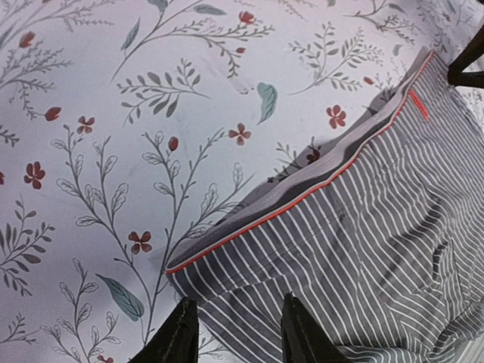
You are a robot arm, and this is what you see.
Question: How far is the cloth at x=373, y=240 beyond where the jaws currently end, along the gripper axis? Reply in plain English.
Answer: Only counting the approach direction, the cloth at x=373, y=240 is forward of the fingertip plane by 2.5 inches.

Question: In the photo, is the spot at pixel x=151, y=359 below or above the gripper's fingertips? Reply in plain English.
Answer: The spot at pixel x=151, y=359 appears below the gripper's fingertips in the photo.

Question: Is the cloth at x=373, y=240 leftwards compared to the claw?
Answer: No.

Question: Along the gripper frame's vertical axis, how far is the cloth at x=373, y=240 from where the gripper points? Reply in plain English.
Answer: The up/down move of the end effector in its own frame that lines it up with the cloth at x=373, y=240 is 0.8 inches down.

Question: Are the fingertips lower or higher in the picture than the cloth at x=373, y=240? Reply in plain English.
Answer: In the picture, the fingertips appear lower than the cloth at x=373, y=240.

